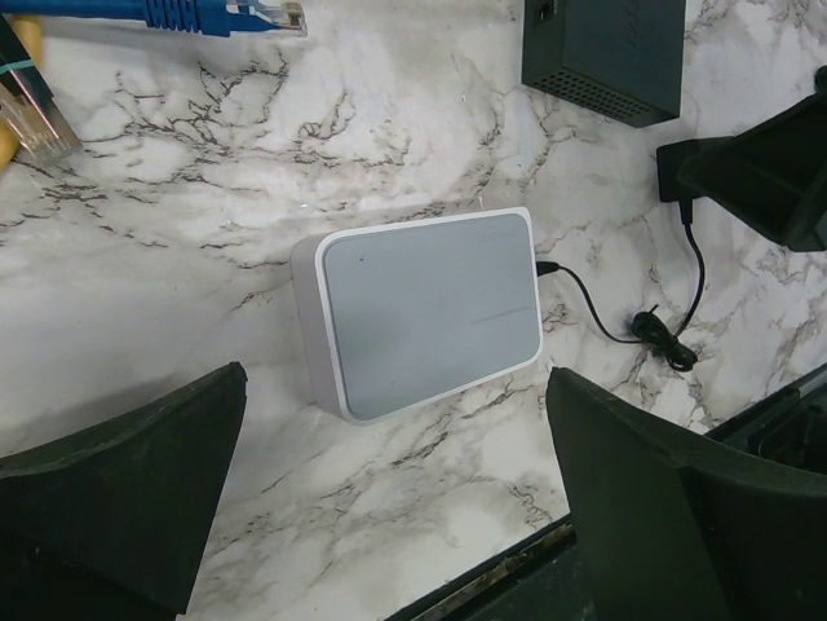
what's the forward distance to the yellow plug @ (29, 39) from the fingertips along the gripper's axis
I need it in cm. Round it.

6cm

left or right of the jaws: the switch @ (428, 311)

right

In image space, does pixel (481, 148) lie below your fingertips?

no

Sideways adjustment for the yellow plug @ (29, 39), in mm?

left by 98mm

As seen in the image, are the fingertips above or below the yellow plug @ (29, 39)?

below

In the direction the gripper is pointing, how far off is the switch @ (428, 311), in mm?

43mm

